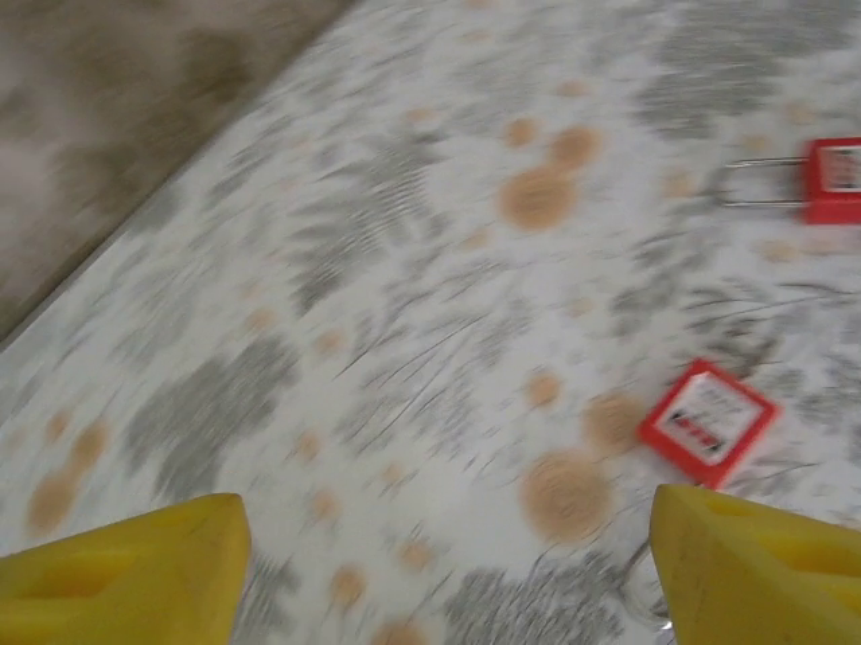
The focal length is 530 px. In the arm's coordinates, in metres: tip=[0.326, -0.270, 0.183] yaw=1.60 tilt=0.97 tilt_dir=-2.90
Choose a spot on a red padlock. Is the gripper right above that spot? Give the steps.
Red padlock: pixel (829, 174)
Where the gripper would land: (555, 562)
Gap right in the picture: about 0.151 m
Gap up in the picture: about 0.164 m
Picture right, in the arm's axes = (cos(yaw), sin(yaw)) = (cos(1.60), sin(1.60)) = (-0.029, 1.000)
Picture up, in the arm's axes = (-sin(yaw), cos(yaw)) = (-1.000, -0.029)
Move = gap right * picture right + gap up * picture up = 0.151 * (-0.029, 1.000) + 0.164 * (-1.000, -0.029) = (-0.168, 0.146) m
Goal = tip + move = (0.326, -0.270) + (-0.168, 0.146) = (0.158, -0.124) m
Length of the move = sqrt((-0.168)^2 + 0.146^2) = 0.223 m
Lined up (within 0.02 m)? 0.223 >= 0.02, so no
